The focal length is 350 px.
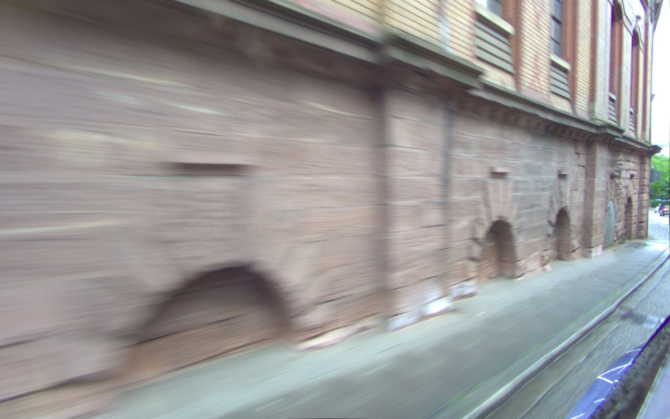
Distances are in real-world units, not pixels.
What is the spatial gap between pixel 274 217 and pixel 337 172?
83 cm

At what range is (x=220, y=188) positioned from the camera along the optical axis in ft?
8.43

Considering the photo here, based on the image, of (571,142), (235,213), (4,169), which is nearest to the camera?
(4,169)

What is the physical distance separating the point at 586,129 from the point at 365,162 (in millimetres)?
7365

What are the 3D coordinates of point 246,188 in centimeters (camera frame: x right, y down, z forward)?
(-66, -13, 272)

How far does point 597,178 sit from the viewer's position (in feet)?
29.1

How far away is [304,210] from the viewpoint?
3.14 meters

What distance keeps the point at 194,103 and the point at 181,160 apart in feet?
1.38

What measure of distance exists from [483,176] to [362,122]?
8.73ft

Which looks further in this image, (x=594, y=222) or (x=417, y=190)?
(x=594, y=222)

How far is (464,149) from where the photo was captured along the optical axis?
16.2 feet

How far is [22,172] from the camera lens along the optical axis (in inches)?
74.6

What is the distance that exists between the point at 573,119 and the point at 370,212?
6.10 m

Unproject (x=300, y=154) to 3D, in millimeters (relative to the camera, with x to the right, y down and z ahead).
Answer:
(-271, -439, 3111)

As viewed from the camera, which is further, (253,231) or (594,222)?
(594,222)

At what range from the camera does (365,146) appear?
3.66m

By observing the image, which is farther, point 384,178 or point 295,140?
point 384,178

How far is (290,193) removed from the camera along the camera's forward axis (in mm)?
3033

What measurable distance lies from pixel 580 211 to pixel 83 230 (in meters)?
10.2

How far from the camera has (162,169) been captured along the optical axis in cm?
236

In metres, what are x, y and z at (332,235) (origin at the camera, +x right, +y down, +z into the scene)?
(0.01, 0.27, 3.35)

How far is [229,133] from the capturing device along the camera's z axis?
2.67 m

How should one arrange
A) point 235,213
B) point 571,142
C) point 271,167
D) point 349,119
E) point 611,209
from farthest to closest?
point 611,209, point 571,142, point 349,119, point 271,167, point 235,213
